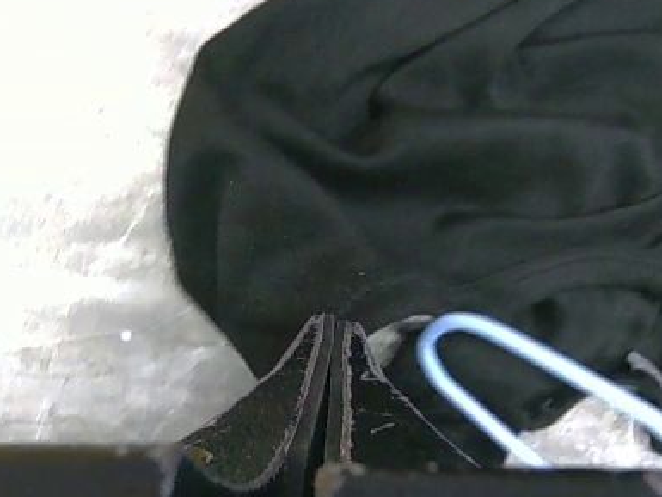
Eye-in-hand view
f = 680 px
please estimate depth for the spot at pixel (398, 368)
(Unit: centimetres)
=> Estimated at 22.4 centimetres.
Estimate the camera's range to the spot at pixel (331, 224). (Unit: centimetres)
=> It's roughly 19.9 centimetres from the lens.
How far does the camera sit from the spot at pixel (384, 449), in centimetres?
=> 7.7 centimetres or so.
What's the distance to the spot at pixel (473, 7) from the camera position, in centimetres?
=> Around 21.1 centimetres.
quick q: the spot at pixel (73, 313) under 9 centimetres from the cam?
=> no
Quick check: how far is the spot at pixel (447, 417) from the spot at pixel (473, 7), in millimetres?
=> Around 135 millimetres.
